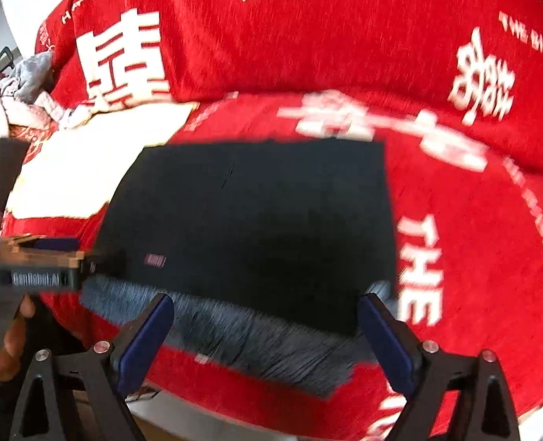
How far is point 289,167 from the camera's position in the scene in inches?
7.89

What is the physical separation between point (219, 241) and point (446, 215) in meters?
0.230

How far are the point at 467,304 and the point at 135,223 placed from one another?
31.4 cm

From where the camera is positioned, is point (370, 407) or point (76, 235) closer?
point (370, 407)

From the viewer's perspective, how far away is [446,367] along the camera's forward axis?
0.169 ft

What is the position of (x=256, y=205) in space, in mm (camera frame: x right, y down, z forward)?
(-11, -11, 183)

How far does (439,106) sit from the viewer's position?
1.141ft

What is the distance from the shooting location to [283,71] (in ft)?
1.327

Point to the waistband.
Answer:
[239, 339]

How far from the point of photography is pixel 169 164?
0.234 meters

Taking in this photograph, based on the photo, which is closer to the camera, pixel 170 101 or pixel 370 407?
pixel 370 407

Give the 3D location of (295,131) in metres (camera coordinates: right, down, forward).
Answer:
(0.035, -0.131, 0.336)

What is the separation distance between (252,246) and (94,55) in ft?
2.329

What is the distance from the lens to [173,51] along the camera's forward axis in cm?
42.3

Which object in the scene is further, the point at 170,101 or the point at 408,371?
the point at 170,101

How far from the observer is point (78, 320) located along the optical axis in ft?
0.699

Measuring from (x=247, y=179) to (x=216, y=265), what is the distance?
0.255ft

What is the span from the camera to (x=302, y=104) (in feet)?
1.340
